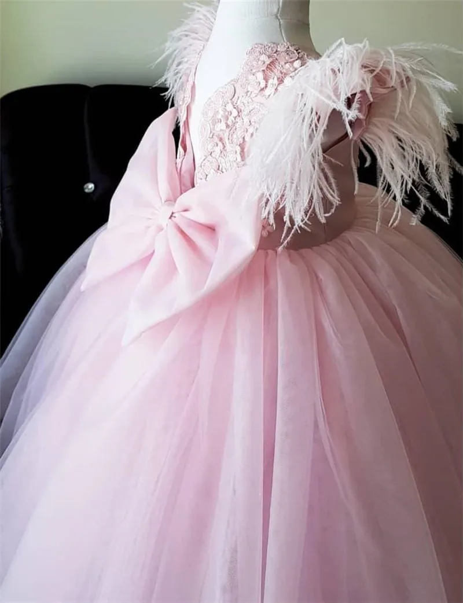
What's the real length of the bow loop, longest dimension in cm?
25.0 cm
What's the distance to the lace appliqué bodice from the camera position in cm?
88.4 cm
